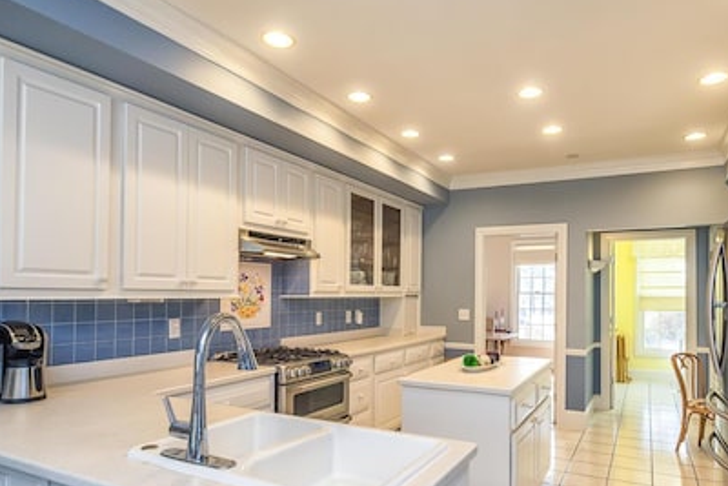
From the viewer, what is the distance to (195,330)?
336 centimetres

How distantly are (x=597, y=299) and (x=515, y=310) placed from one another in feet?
10.4

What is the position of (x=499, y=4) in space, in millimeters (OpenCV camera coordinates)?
(633, -1074, 2318)

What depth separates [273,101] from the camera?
320 centimetres

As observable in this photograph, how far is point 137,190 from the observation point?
107 inches

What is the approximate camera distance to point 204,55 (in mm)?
2718

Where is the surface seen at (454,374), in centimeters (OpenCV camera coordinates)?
(55, 79, 288)

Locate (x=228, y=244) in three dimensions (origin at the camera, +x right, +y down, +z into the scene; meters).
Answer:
(-0.82, 0.03, 3.22)

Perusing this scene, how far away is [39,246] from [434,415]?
80.3 inches

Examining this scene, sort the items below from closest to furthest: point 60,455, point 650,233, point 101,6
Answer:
point 60,455, point 101,6, point 650,233

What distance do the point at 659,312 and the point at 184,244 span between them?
307 inches

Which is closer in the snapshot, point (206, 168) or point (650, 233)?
point (206, 168)

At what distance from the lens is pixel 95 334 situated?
2842mm

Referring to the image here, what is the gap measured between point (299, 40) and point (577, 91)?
1765mm

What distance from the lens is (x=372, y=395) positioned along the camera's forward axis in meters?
4.13

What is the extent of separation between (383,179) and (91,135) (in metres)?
2.54

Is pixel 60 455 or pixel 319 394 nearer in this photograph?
pixel 60 455

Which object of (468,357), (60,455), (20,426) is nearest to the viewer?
(60,455)

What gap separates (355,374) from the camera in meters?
3.96

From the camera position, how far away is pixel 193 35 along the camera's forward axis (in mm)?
2647

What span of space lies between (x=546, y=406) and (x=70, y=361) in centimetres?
278

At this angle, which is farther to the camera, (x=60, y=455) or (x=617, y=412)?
(x=617, y=412)

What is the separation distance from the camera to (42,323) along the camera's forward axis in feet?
8.62
